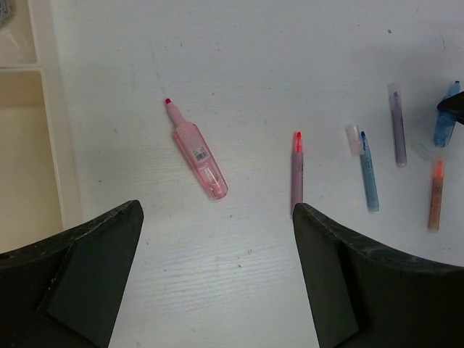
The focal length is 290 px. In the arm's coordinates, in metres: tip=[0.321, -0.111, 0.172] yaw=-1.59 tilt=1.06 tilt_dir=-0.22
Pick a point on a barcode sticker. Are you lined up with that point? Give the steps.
Barcode sticker: at (200, 154)
Spot straight below the gripper: (172, 213)
Gap right in the picture ~ 0.026 m
Gap up in the picture ~ 0.062 m
Picture right, in the arm's axes = (cos(yaw), sin(yaw)) = (cos(-1.59), sin(-1.59)) = (-0.019, -1.000)
Picture up, in the arm's axes = (-sin(yaw), cos(yaw)) = (1.000, -0.019)
Move = gap right * picture right + gap up * picture up = 0.026 * (-0.019, -1.000) + 0.062 * (1.000, -0.019) = (0.062, -0.027) m
Goal = tip + move = (0.321, -0.111) + (0.062, -0.027) = (0.383, -0.138) m
Distance to move = sqrt(0.062**2 + (-0.027)**2) = 0.068 m
Lined up (within 0.02 m)? 0.068 >= 0.02, so no
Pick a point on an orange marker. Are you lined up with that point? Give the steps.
Orange marker: at (437, 186)
Spot straight below the gripper: (172, 213)
Gap right in the picture ~ 0.377 m
Gap up in the picture ~ 0.041 m
Picture right, in the arm's axes = (cos(yaw), sin(yaw)) = (cos(-1.59), sin(-1.59)) = (-0.019, -1.000)
Picture up, in the arm's axes = (-sin(yaw), cos(yaw)) = (1.000, -0.019)
Move = gap right * picture right + gap up * picture up = 0.377 * (-0.019, -1.000) + 0.041 * (1.000, -0.019) = (0.034, -0.378) m
Goal = tip + move = (0.321, -0.111) + (0.034, -0.378) = (0.355, -0.489) m
Distance to move = sqrt(0.034**2 + (-0.378)**2) = 0.380 m
Lined up (within 0.02 m)? 0.380 >= 0.02, so no
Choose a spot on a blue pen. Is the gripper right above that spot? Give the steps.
Blue pen: at (366, 159)
Spot straight below the gripper: (172, 213)
Gap right in the picture ~ 0.248 m
Gap up in the picture ~ 0.073 m
Picture right, in the arm's axes = (cos(yaw), sin(yaw)) = (cos(-1.59), sin(-1.59)) = (-0.019, -1.000)
Picture up, in the arm's axes = (-sin(yaw), cos(yaw)) = (1.000, -0.019)
Move = gap right * picture right + gap up * picture up = 0.248 * (-0.019, -1.000) + 0.073 * (1.000, -0.019) = (0.068, -0.249) m
Goal = tip + move = (0.321, -0.111) + (0.068, -0.249) = (0.389, -0.360) m
Distance to move = sqrt(0.068**2 + (-0.249)**2) = 0.258 m
Lined up (within 0.02 m)? 0.258 >= 0.02, so no
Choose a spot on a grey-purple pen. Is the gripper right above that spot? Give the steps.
Grey-purple pen: at (297, 157)
Spot straight below the gripper: (172, 213)
Gap right in the picture ~ 0.145 m
Gap up in the picture ~ 0.067 m
Picture right, in the arm's axes = (cos(yaw), sin(yaw)) = (cos(-1.59), sin(-1.59)) = (-0.019, -1.000)
Picture up, in the arm's axes = (-sin(yaw), cos(yaw)) = (1.000, -0.019)
Move = gap right * picture right + gap up * picture up = 0.145 * (-0.019, -1.000) + 0.067 * (1.000, -0.019) = (0.064, -0.146) m
Goal = tip + move = (0.321, -0.111) + (0.064, -0.146) = (0.385, -0.257) m
Distance to move = sqrt(0.064**2 + (-0.146)**2) = 0.159 m
Lined up (within 0.02 m)? 0.159 >= 0.02, so no
